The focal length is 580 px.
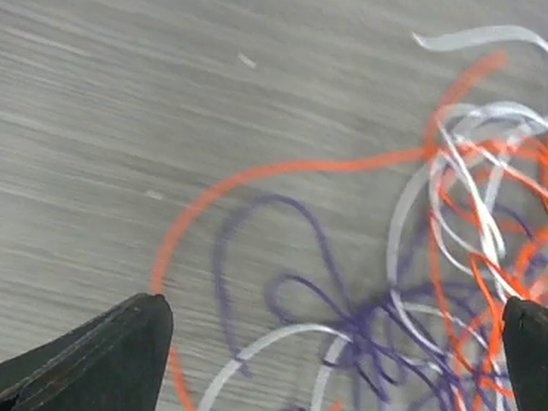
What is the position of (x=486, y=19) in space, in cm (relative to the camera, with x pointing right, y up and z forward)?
(10.4, 9.1, 27.8)

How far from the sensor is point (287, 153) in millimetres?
268

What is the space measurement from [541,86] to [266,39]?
0.136m

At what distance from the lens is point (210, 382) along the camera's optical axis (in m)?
0.259

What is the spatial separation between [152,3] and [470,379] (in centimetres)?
22.5

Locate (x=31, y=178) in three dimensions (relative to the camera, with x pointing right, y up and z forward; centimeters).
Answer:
(-10.2, 1.1, 26.2)

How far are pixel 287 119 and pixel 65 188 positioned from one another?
10.1cm

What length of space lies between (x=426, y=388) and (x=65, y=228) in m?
0.177

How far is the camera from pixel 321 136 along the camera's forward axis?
0.884ft

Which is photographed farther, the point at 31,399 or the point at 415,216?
the point at 415,216

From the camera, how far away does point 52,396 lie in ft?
0.302

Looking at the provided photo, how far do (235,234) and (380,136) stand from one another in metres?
0.081

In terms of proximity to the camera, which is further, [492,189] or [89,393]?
[492,189]

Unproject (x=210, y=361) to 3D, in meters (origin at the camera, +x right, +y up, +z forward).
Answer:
(-0.028, -0.070, 0.260)

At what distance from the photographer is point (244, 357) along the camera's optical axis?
0.261m

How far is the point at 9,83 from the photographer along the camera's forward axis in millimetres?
264

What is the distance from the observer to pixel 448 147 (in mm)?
272

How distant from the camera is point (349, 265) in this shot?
0.266 meters

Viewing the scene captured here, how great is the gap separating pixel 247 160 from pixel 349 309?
0.082 metres

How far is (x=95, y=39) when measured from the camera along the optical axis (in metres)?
0.268

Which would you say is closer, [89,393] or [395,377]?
[89,393]
